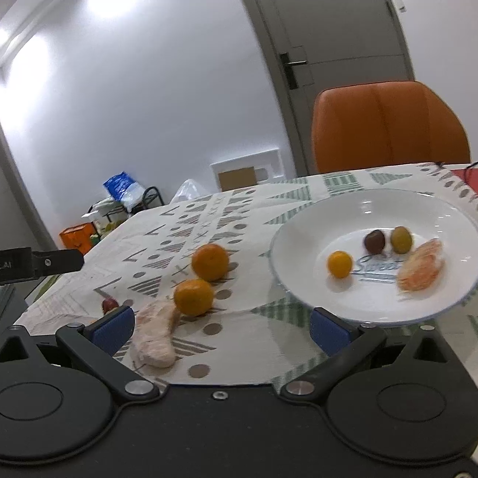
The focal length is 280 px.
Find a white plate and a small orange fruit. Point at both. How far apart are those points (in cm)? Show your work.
White plate: at (338, 223), depth ≈ 28.7 cm
Small orange fruit: at (211, 257), depth ≈ 29.4 cm
Gap in the image plane ≈ 14.6 cm
Depth gap = 29.4 − 28.7 = 0.7 cm
Distance = √(gap in the image plane² + depth gap²) = √(14.6² + 0.7²) = 14.6 cm
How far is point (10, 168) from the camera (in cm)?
199.7
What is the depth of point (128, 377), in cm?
5.9
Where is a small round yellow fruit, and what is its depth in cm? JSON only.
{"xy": [340, 263], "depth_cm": 22.7}
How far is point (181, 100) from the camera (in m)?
1.592
